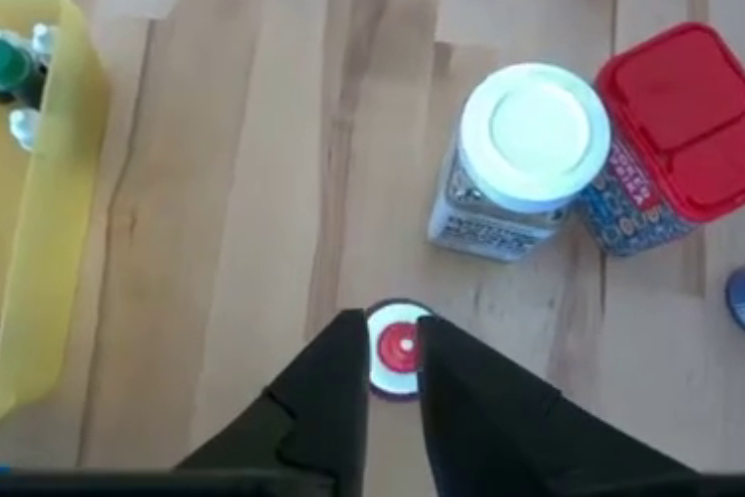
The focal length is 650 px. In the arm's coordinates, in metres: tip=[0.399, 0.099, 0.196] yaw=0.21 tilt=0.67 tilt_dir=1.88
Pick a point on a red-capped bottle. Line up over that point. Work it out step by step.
Red-capped bottle: at (398, 352)
Spot straight below the gripper: (392, 399)
Gap right in the picture ≈ 0.003 m
Gap up in the picture ≈ 0.008 m
Picture right, in the arm's axes = (cos(yaw), sin(yaw)) = (cos(0.21), sin(0.21)) = (0.978, 0.208)
Picture up, in the arm's axes = (-sin(yaw), cos(yaw)) = (-0.208, 0.978)
Move = gap right × picture right + gap up × picture up = 0.003 × (0.978, 0.208) + 0.008 × (-0.208, 0.978) = (0.001, 0.008) m
New position = tip + move = (0.399, 0.099) + (0.001, 0.008) = (0.400, 0.107) m
Length of the move = √(0.001² + 0.008²) = 0.008 m
Lined up already (within 0.02 m)? 0.008 < 0.02, so yes
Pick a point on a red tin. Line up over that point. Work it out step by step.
Red tin: at (690, 132)
Spot straight below the gripper: (392, 399)
Gap right in the picture ≈ 0.105 m
Gap up in the picture ≈ 0.083 m
Picture right, in the arm's axes = (cos(yaw), sin(yaw)) = (cos(0.21), sin(0.21)) = (0.978, 0.208)
Picture up, in the arm's axes = (-sin(yaw), cos(yaw)) = (-0.208, 0.978)
Move = gap right × picture right + gap up × picture up = 0.105 × (0.978, 0.208) + 0.083 × (-0.208, 0.978) = (0.085, 0.103) m
New position = tip + move = (0.399, 0.099) + (0.085, 0.103) = (0.484, 0.202) m
Length of the move = √(0.085² + 0.103²) = 0.134 m
Lined up already (within 0.02 m)? 0.134 ≥ 0.02, so no
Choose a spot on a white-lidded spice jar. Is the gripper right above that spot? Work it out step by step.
White-lidded spice jar: at (525, 162)
Spot straight below the gripper: (392, 399)
Gap right in the picture ≈ 0.042 m
Gap up in the picture ≈ 0.062 m
Picture right, in the arm's axes = (cos(yaw), sin(yaw)) = (cos(0.21), sin(0.21)) = (0.978, 0.208)
Picture up, in the arm's axes = (-sin(yaw), cos(yaw)) = (-0.208, 0.978)
Move = gap right × picture right + gap up × picture up = 0.042 × (0.978, 0.208) + 0.062 × (-0.208, 0.978) = (0.028, 0.069) m
New position = tip + move = (0.399, 0.099) + (0.028, 0.069) = (0.427, 0.168) m
Length of the move = √(0.028² + 0.069²) = 0.074 m
Lined up (within 0.02 m)? 0.074 ≥ 0.02, so no
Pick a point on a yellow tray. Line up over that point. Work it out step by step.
Yellow tray: at (60, 162)
Spot straight below the gripper: (392, 399)
Gap right in the picture ≈ -0.136 m
Gap up in the picture ≈ 0.094 m
Picture right, in the arm's axes = (cos(yaw), sin(yaw)) = (cos(0.21), sin(0.21)) = (0.978, 0.208)
Picture up, in the arm's axes = (-sin(yaw), cos(yaw)) = (-0.208, 0.978)
Move = gap right × picture right + gap up × picture up = -0.136 × (0.978, 0.208) + 0.094 × (-0.208, 0.978) = (-0.153, 0.064) m
New position = tip + move = (0.399, 0.099) + (-0.153, 0.064) = (0.246, 0.163) m
Length of the move = √((-0.153)² + 0.064²) = 0.166 m
Lined up already (within 0.02 m)? 0.166 ≥ 0.02, so no
